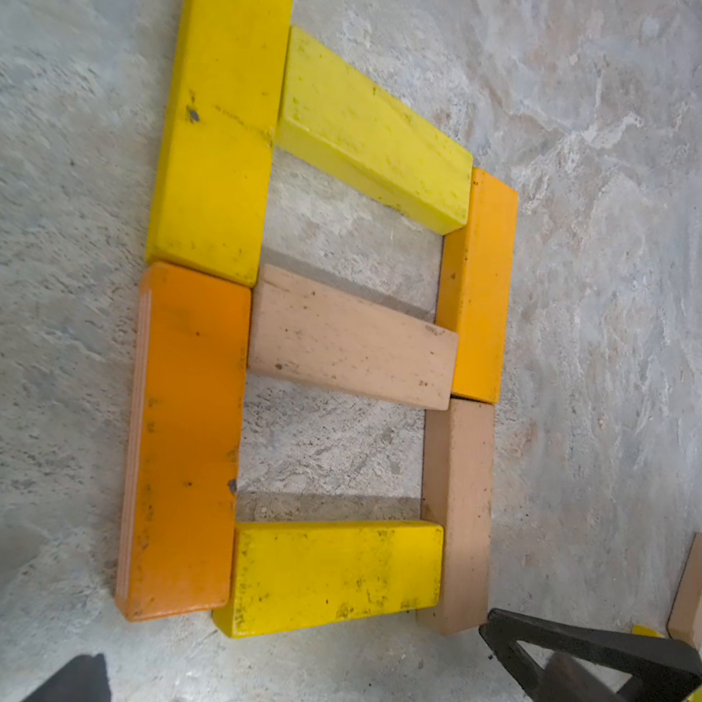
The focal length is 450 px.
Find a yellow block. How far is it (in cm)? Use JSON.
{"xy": [346, 126], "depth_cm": 15.1}
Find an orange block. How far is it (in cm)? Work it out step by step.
Position in the image: (193, 311)
Endpoints: (129, 440), (238, 449)
Size in the image = sqrt((238 - 129)^2 + (449 - 440)^2) = 109 px
Actual size: about 2.8 cm
Depth = focal length * actual size / size in the image = 450 * 2.8 / 109 = 11.6 cm
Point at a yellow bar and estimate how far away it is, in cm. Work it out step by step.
Position in the image: (229, 63)
Endpoints: (165, 121), (273, 136)
Size in the image = sqrt((273 - 165)^2 + (136 - 121)^2) = 109 px
Actual size: about 3.1 cm
Depth = focal length * actual size / size in the image = 450 * 3.1 / 109 = 12.8 cm
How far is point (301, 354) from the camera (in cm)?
14.0
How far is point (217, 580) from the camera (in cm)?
12.6
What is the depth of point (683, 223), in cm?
35.4
